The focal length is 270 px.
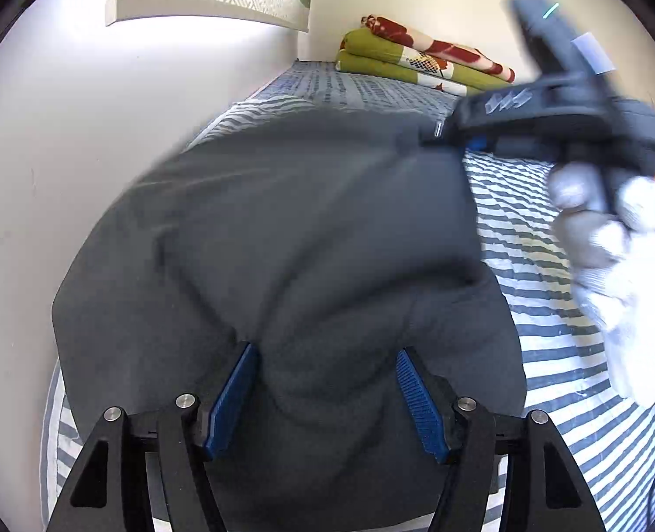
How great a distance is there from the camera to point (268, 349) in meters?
0.107

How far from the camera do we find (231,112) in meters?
0.460

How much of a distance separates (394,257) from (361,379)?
6.2 centimetres

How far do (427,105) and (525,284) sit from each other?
675 mm

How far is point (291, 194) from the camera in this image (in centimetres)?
16.4

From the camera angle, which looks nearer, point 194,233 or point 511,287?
point 194,233

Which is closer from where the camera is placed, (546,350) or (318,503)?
(318,503)

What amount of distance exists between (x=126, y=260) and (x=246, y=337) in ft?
0.340

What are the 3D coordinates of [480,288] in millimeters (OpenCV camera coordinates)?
(84, 12, 131)

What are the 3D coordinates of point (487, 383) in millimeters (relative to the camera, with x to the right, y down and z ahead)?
(74, 54, 100)

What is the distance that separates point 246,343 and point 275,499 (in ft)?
0.214

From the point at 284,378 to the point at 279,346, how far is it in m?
0.014

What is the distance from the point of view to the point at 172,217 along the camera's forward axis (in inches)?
6.21

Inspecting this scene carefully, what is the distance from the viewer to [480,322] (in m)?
0.118

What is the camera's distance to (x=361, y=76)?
0.915 meters

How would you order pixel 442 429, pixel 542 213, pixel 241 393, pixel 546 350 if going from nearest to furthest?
1. pixel 442 429
2. pixel 241 393
3. pixel 546 350
4. pixel 542 213

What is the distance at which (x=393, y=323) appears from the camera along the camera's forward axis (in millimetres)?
117

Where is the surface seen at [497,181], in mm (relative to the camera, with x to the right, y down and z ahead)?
(290, -147, 378)

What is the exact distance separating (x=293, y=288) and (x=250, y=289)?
0.83 inches

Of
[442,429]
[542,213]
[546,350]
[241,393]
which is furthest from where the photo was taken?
[542,213]

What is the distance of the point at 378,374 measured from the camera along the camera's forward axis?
104mm

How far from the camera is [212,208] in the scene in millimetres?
161

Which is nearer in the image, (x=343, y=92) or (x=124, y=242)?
(x=124, y=242)
